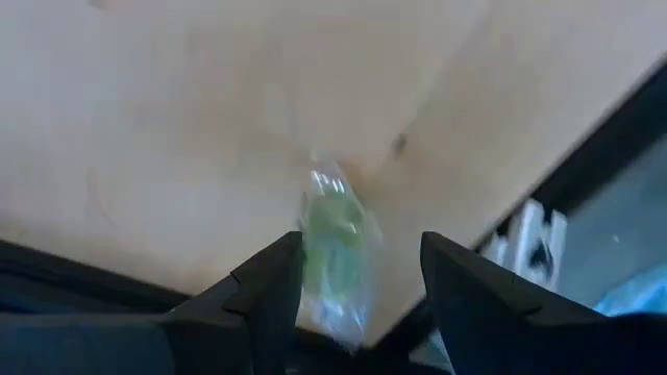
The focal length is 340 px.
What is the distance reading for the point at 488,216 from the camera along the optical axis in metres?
0.132

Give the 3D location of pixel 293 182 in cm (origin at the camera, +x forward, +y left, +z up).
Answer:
(12.3, 1.5, 0.3)

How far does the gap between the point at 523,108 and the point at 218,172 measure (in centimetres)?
10.5

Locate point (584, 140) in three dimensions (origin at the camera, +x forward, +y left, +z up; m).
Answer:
(0.113, -0.084, 0.017)

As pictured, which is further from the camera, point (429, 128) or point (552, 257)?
point (552, 257)

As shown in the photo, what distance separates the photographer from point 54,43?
9.4 cm

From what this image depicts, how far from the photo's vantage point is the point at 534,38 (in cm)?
9.4

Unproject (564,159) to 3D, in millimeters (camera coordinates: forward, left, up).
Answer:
(117, -80, 11)

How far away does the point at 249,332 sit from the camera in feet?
0.191

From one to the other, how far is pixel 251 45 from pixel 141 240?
96 mm

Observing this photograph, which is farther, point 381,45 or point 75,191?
point 75,191

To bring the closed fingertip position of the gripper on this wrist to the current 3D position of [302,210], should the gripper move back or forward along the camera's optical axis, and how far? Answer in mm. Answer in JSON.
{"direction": "forward", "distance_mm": 22}

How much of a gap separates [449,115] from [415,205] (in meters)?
0.038

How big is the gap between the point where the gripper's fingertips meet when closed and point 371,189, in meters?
0.025

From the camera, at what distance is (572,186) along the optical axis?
0.124 metres

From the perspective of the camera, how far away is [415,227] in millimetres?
137

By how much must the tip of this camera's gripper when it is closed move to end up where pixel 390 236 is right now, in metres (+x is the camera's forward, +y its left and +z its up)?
(0.031, -0.013, 0.000)

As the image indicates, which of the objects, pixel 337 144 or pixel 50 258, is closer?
pixel 337 144

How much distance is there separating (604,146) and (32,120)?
0.190 metres

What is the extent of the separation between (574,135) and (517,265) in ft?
0.164

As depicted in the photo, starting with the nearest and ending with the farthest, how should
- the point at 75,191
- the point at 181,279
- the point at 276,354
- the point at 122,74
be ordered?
the point at 276,354
the point at 122,74
the point at 75,191
the point at 181,279

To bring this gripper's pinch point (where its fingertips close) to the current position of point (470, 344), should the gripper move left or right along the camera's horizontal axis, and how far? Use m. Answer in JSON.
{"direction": "right", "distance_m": 0.020}

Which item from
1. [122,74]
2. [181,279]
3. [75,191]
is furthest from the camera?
[181,279]

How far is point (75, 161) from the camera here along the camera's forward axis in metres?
0.118

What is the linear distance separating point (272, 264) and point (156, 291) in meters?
0.102

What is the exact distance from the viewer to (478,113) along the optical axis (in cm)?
10.7

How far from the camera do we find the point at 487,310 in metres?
0.069
